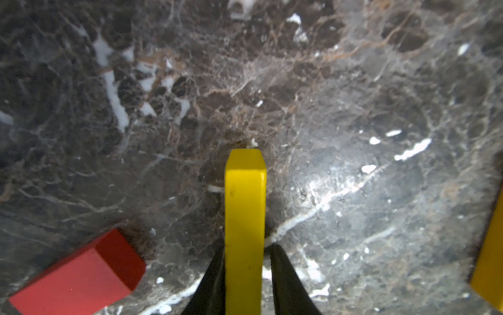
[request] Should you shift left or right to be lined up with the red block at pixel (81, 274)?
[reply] Left
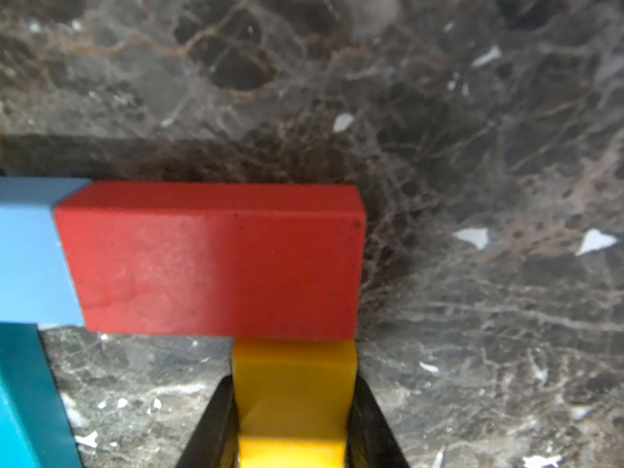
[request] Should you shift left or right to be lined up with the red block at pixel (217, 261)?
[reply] Left
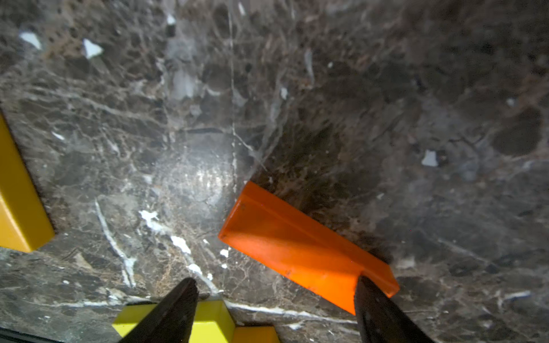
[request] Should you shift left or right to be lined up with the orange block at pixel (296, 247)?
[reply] Right
